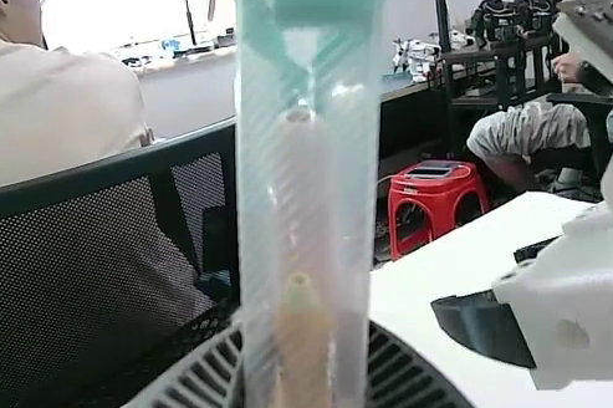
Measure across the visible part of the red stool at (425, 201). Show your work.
Physical size: about 32.9 cm
Edge pixels: (389, 220), (478, 174)
Apparent size = sqrt((478 - 389)^2 + (220 - 174)^2) = 100 px
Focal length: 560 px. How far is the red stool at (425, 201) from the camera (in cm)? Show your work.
Distance from the camera = focal length * physical size / apparent size = 560 * 32.9 / 100 = 184.2 cm
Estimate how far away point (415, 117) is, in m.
2.131
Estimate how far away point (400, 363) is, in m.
0.142
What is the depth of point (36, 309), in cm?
61.5
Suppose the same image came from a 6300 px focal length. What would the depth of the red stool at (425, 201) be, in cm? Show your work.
Distance from the camera = focal length * physical size / apparent size = 6300 * 32.9 / 100 = 2072.7 cm
